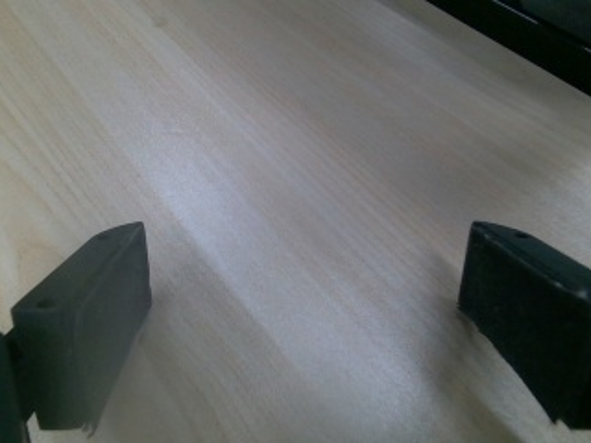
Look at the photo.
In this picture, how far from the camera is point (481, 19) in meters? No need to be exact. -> 0.15 meters
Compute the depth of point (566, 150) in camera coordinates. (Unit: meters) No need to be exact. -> 0.13 meters
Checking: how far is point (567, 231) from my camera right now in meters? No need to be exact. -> 0.12 meters
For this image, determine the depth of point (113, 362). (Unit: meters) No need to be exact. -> 0.07 meters
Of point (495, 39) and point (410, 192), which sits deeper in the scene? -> point (495, 39)
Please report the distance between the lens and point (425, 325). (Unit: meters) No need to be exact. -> 0.10 meters
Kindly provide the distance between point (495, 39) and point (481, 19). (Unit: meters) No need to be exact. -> 0.01 meters
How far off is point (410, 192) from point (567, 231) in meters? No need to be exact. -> 0.04 meters
